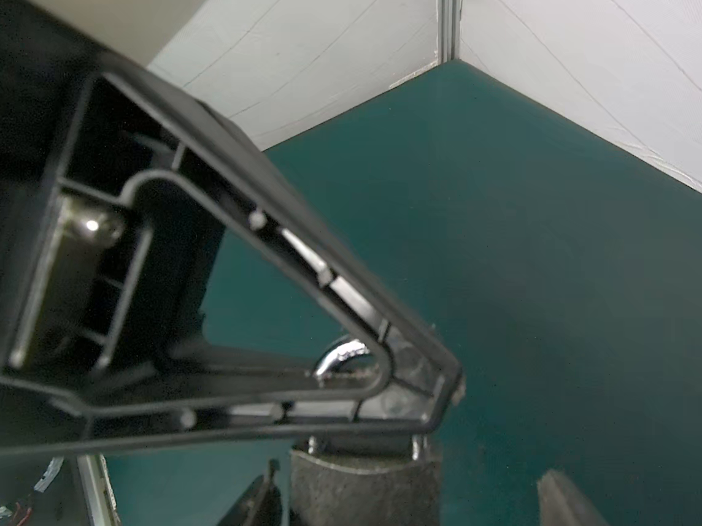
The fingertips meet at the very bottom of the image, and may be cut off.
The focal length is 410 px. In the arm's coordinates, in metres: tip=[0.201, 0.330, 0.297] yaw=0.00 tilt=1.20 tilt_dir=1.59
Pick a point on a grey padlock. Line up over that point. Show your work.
Grey padlock: pixel (365, 523)
Going straight down, the gripper lands at: (406, 496)
Offset right in the picture ≈ -0.007 m
Offset up in the picture ≈ -0.007 m
Picture right, in the arm's axes = (cos(yaw), sin(yaw)) = (cos(0.00), sin(0.00)) = (1.000, 0.000)
Picture up, in the arm's axes = (-sin(yaw), cos(yaw)) = (0.000, 1.000)
Move = offset right × picture right + offset up × picture up = -0.007 × (1.000, 0.000) + (-0.007) × (0.000, 1.000) = (-0.007, -0.007) m
New position = tip + move = (0.201, 0.330) + (-0.007, -0.007) = (0.194, 0.323) m
Distance to move = √((-0.007)² + (-0.007)²) = 0.010 m
Lined up before the move (within 0.02 m)? 0.010 < 0.02, so yes
